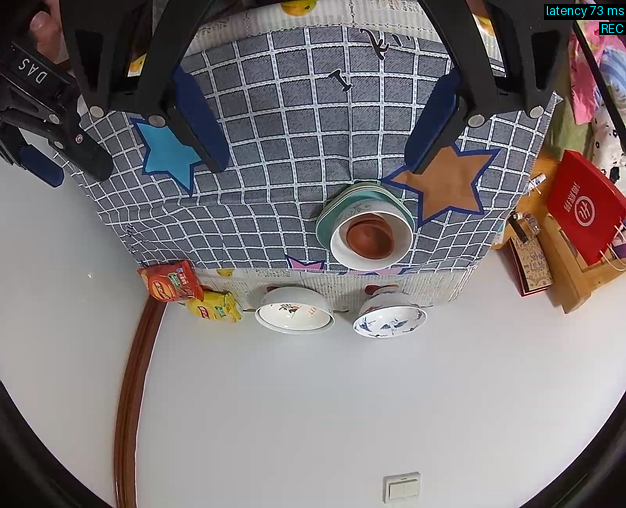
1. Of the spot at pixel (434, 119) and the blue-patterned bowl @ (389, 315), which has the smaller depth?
That's the spot at pixel (434, 119).
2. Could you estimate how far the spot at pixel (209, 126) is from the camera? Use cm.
The camera is 8.9 cm from the spot at pixel (209, 126).
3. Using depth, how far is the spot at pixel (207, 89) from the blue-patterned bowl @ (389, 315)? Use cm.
approx 64.0 cm
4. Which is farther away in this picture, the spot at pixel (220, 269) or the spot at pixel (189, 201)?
Looks like the spot at pixel (220, 269).
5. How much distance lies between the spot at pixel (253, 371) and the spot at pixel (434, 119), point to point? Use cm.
approx 69.6 cm
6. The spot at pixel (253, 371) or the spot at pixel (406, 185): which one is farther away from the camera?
Looks like the spot at pixel (253, 371).
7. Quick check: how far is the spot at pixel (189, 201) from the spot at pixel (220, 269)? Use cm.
~21.1 cm
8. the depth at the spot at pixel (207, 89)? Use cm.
Approximately 25.2 cm.
